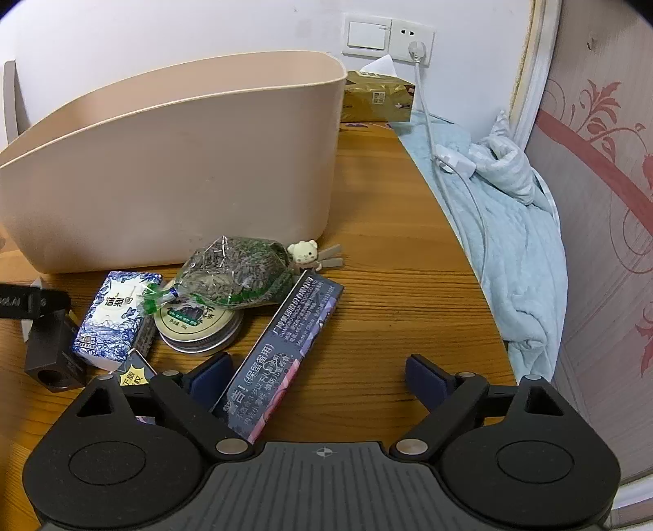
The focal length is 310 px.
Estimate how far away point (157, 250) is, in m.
0.178
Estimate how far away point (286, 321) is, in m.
0.151
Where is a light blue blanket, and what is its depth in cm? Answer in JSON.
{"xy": [510, 229], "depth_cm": 36.5}
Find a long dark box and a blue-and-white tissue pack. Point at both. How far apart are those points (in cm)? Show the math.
Long dark box: pixel (281, 352), depth ≈ 14.0 cm
Blue-and-white tissue pack: pixel (116, 319), depth ≈ 14.7 cm
Difference across the image ≈ 10.1 cm
Depth difference = 14.7 - 14.0 = 0.7 cm
Distance = √(difference across the image² + depth difference²) = √(10.1² + 0.7²) = 10.1 cm
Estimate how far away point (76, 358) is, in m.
0.136
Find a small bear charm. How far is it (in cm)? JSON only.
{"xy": [304, 253], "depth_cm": 18.4}
